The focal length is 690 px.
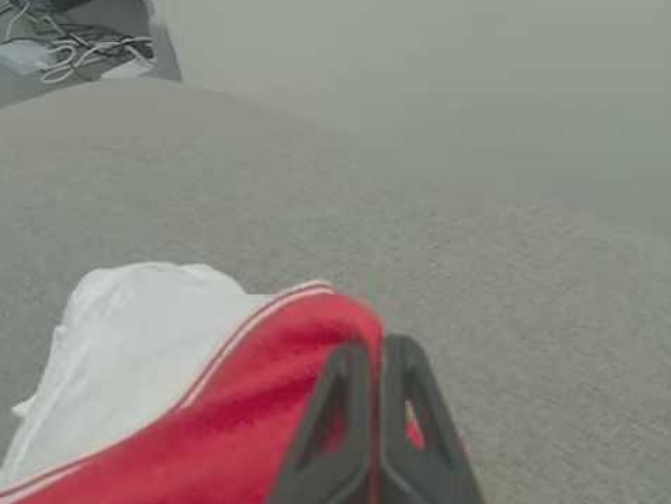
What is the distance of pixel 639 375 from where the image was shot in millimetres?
243

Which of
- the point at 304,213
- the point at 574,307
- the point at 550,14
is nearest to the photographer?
the point at 574,307

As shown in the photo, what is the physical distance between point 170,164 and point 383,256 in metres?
0.17

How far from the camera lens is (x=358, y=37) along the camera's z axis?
0.82m

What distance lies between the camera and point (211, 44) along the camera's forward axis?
105.2 cm

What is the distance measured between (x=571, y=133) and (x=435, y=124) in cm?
17.6

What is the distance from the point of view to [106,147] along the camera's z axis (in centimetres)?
46.4

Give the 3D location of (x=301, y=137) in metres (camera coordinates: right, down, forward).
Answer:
(-0.022, -0.073, 0.452)

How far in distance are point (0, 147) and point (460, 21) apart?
44.4 centimetres

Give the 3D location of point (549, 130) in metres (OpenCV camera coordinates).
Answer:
(0.210, -0.119, 0.686)

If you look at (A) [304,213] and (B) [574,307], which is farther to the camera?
(A) [304,213]

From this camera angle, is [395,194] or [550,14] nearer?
[395,194]

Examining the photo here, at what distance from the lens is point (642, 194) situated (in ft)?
2.12

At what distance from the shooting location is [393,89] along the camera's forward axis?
82.4 cm

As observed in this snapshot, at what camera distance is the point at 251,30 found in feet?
3.18

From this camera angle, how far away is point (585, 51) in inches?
24.24

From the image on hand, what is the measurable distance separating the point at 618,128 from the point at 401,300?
1.419 feet

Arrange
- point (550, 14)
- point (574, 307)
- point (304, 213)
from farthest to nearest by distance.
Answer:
point (550, 14) → point (304, 213) → point (574, 307)

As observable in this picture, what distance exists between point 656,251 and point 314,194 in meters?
0.17

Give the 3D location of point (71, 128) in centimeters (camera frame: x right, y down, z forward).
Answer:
(-18.5, -8.5, 49.8)

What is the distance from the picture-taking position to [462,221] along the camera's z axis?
0.35 meters

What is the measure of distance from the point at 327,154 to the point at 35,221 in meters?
0.17

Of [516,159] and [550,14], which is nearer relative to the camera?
[550,14]
